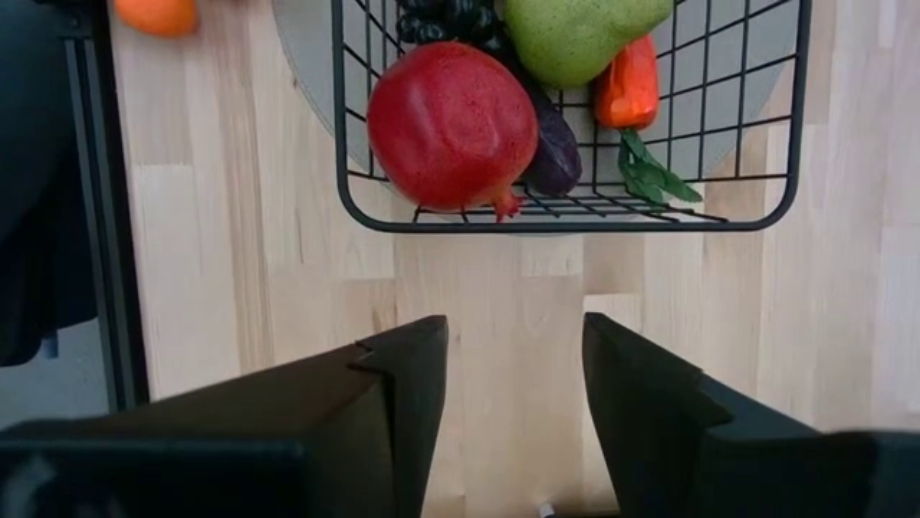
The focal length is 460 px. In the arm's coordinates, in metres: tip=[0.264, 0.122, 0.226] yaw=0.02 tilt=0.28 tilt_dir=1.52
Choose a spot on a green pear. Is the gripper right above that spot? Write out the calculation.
Green pear: pixel (569, 33)
Where the gripper would land: (467, 255)
Gap right in the picture ≈ 0.055 m
Gap up in the picture ≈ 0.132 m
Picture right, in the arm's axes = (cos(yaw), sin(yaw)) = (cos(0.02), sin(0.02)) = (1.000, 0.020)
Picture up, in the arm's axes = (-sin(yaw), cos(yaw)) = (-0.020, 1.000)
Move = gap right × picture right + gap up × picture up = 0.055 × (1.000, 0.020) + 0.132 × (-0.020, 1.000) = (0.052, 0.133) m
Target = tip + move = (0.264, 0.122) + (0.052, 0.133) = (0.316, 0.255) m
Length of the move = √(0.052² + 0.133²) = 0.143 m
Lined up (within 0.02 m)? 0.143 ≥ 0.02, so no
